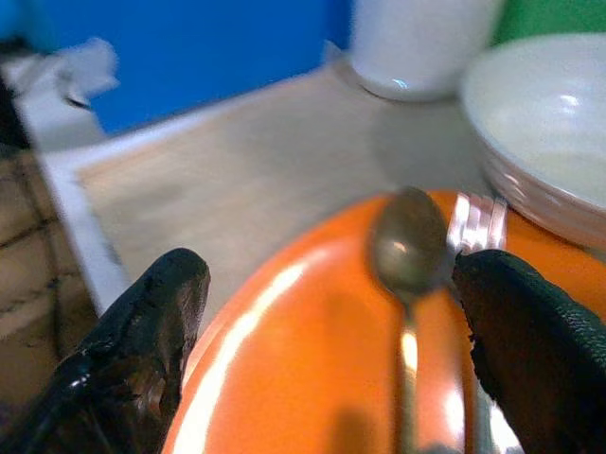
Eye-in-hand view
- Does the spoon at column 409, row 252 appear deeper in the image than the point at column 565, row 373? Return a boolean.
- True
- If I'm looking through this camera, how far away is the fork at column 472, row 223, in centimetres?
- Approx. 18.8 cm
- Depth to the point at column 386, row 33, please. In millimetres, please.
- Approx. 263 mm
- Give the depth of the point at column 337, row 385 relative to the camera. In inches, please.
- Approx. 6.2 in
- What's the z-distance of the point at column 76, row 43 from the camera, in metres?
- Approx. 0.239 m
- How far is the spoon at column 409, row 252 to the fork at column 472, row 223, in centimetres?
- Approx. 3.8 cm
